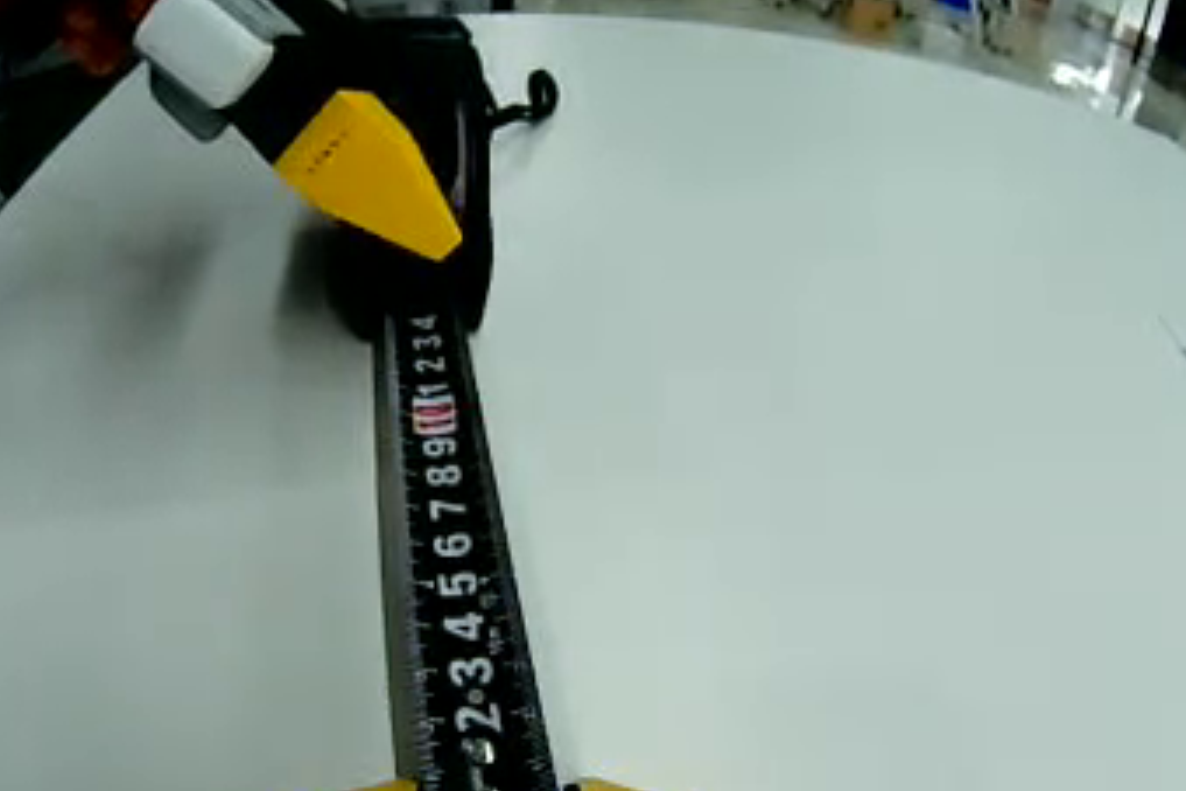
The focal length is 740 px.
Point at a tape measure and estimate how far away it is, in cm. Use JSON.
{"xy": [463, 680], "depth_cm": 12.4}
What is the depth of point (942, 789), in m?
0.12
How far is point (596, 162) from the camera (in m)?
0.32
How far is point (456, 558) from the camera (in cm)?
14.7
